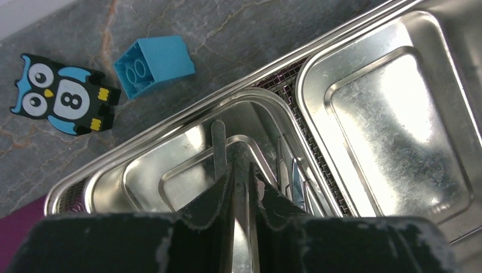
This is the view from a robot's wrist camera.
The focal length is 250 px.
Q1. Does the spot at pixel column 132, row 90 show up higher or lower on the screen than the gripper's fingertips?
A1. higher

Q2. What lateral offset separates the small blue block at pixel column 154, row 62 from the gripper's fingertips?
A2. 6.2 centimetres left

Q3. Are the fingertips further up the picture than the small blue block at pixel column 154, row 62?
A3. nope

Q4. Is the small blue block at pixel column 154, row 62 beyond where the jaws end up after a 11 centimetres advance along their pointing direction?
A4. nope

